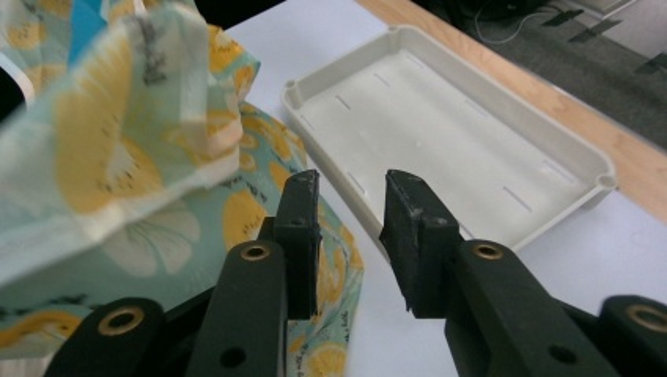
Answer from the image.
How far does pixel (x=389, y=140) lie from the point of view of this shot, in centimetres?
40.7
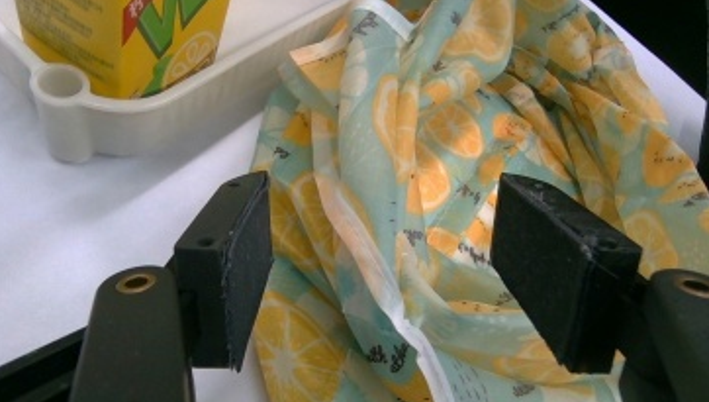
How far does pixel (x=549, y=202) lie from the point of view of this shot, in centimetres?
9.0
